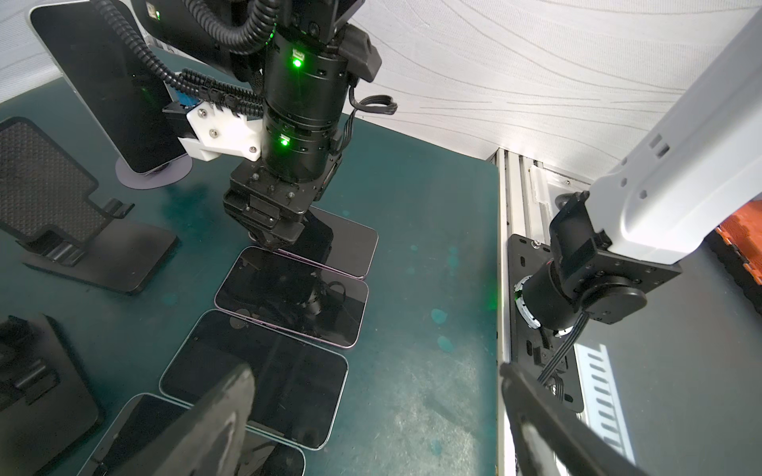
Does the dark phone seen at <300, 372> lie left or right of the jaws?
left
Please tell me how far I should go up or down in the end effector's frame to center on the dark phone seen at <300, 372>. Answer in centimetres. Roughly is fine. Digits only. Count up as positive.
-13
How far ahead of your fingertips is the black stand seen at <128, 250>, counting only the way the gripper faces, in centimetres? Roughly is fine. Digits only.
18
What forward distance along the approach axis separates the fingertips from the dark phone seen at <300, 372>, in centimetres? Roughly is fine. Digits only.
10
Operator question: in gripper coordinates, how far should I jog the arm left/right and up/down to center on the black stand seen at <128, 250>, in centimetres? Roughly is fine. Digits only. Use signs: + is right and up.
-25, -6
